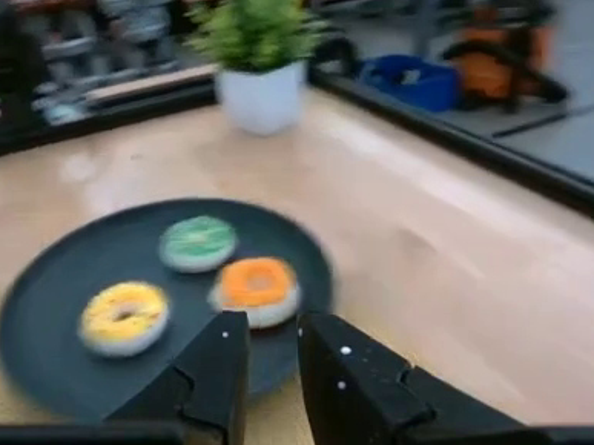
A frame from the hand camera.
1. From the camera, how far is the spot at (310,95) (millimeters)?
637mm
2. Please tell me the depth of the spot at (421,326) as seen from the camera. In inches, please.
11.4in
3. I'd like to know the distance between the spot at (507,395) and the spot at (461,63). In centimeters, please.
268.1cm
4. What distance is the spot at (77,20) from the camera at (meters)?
1.852m
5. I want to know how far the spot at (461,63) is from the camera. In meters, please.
2.678m
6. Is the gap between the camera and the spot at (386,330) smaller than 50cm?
yes
